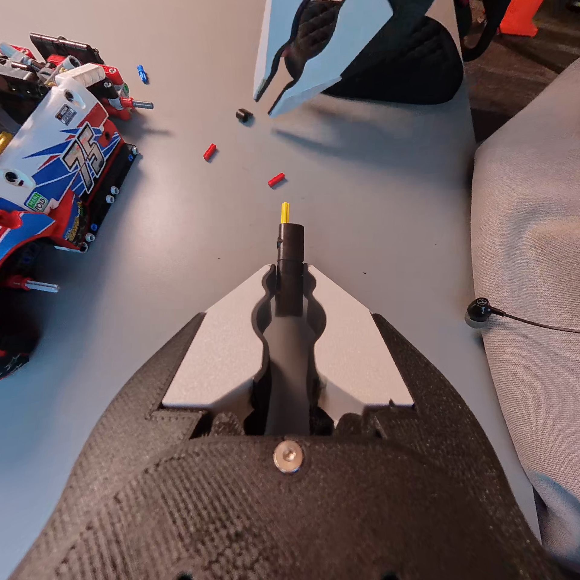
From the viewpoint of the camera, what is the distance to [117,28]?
0.242 metres

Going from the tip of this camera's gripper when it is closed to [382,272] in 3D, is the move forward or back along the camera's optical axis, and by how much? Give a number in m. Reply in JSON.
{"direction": "forward", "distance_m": 0.028}

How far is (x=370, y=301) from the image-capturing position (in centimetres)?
17.2

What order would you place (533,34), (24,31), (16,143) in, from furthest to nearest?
(533,34) → (24,31) → (16,143)

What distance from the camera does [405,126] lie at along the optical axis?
0.773ft

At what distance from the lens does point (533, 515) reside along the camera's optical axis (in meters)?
0.137

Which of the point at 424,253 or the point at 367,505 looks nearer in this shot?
the point at 367,505

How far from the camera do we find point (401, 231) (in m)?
0.194

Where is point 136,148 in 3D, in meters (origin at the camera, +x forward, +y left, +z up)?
(0.191, 0.120, 0.111)

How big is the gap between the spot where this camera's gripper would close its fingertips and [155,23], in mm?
311

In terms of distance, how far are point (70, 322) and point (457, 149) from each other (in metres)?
0.342

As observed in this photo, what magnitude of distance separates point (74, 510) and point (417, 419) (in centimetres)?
7.4

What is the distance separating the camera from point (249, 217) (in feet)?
0.609

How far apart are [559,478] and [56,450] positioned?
0.843ft

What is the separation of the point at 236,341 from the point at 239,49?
315 millimetres

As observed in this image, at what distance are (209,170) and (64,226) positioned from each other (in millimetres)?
104

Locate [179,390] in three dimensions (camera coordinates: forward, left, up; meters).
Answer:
(0.067, 0.030, -0.028)

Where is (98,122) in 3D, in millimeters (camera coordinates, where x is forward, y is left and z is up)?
(163, 128, 112)

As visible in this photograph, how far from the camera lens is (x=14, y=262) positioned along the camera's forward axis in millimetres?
142

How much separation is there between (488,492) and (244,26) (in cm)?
40.0

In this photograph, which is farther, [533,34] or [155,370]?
[533,34]

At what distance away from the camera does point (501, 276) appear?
15.8 centimetres

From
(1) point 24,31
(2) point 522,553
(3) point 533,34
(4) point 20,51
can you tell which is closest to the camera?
(2) point 522,553

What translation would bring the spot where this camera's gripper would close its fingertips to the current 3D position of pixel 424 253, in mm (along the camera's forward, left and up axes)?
(37, -105, 14)

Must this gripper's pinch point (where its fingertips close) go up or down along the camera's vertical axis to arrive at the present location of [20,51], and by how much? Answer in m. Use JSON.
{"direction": "up", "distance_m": 0.150}

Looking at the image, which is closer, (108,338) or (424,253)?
(108,338)

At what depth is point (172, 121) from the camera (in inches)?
8.24
